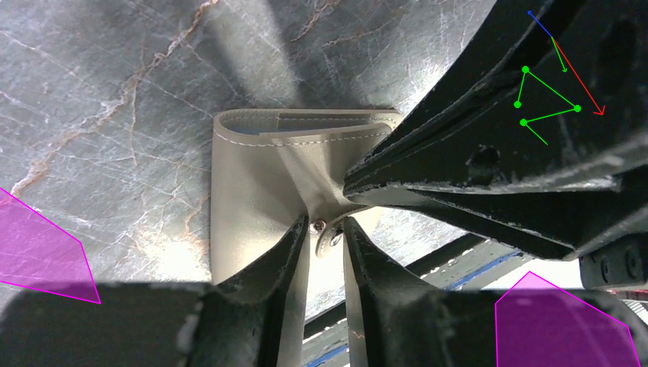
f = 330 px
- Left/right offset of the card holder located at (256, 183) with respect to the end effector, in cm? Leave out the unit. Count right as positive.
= -2.5
